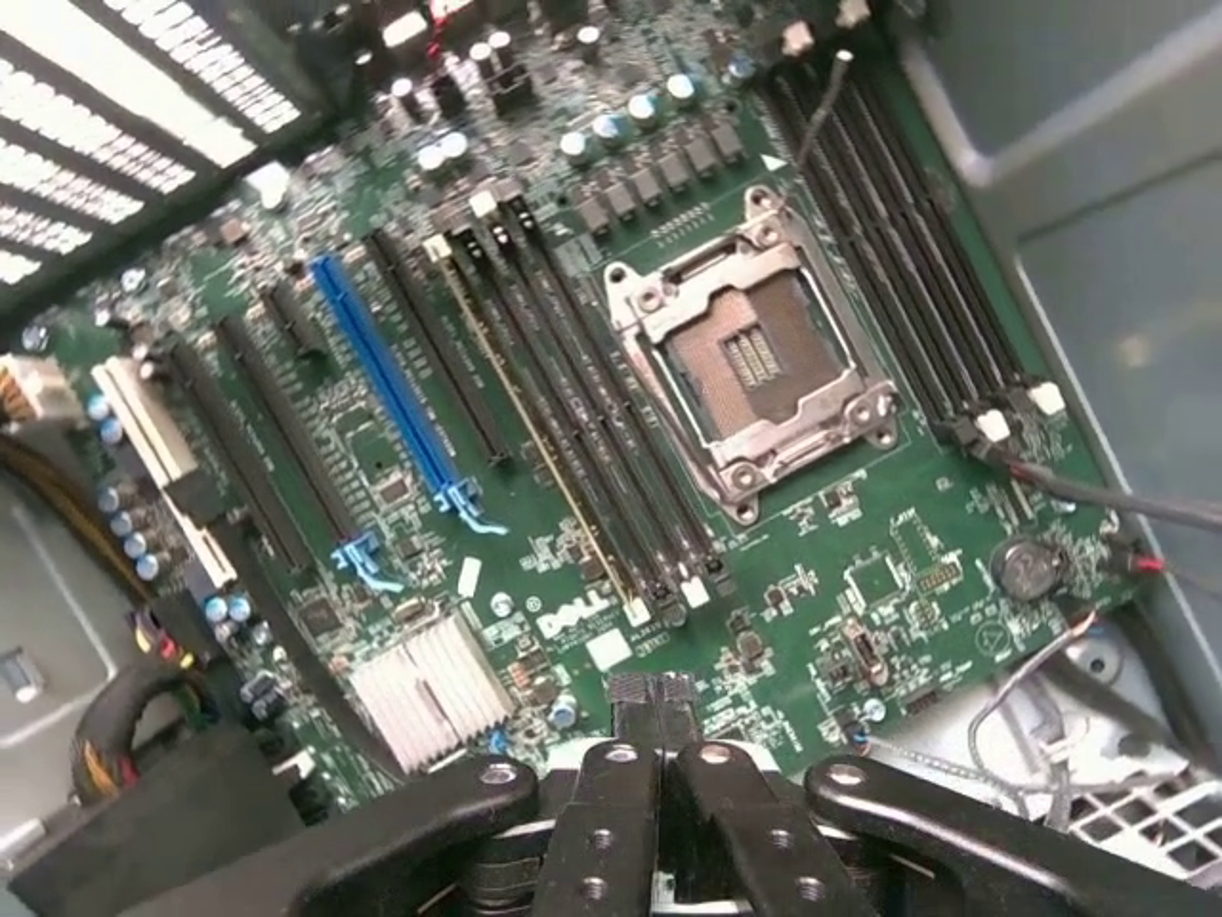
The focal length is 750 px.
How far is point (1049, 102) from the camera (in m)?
0.208
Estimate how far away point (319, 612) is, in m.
0.271
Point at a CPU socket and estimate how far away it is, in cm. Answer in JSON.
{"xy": [749, 348], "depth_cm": 26.2}
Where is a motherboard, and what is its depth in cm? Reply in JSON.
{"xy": [608, 362], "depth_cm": 25.9}
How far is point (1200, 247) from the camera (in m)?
0.185
